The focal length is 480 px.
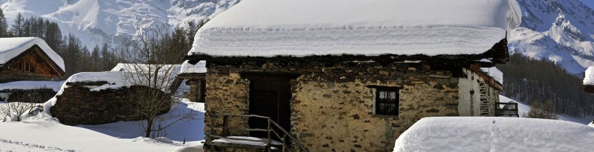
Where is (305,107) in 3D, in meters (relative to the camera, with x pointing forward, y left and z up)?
(11.16, -0.20, -0.73)

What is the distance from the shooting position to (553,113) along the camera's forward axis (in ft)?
252

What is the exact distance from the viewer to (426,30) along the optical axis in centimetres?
1007

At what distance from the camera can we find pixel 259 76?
451 inches

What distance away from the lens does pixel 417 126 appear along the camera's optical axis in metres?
6.10

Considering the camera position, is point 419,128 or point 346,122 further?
point 346,122

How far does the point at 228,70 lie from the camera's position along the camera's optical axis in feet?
38.6

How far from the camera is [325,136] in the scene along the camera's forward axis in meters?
11.0

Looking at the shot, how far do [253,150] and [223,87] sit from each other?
70.7 inches

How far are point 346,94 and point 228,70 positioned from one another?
9.92 feet

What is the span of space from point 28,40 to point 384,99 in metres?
24.4

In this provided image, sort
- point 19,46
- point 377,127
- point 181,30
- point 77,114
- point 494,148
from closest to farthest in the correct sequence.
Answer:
point 494,148 → point 377,127 → point 77,114 → point 19,46 → point 181,30

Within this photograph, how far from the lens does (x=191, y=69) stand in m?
27.5

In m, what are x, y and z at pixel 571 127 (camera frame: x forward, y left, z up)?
(5.66, -3.22, -0.61)

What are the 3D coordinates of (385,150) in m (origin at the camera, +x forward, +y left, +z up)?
(10.39, -1.90, -1.60)

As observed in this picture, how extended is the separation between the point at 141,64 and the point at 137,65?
4964mm

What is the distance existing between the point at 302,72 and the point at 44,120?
42.8 feet

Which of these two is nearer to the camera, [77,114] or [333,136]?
[333,136]

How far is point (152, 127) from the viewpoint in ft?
63.3

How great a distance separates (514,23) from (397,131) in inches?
182

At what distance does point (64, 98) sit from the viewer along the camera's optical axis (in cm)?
1975

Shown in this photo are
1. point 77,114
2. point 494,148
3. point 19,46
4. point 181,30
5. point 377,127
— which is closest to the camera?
point 494,148

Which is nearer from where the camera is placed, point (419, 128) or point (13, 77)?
point (419, 128)
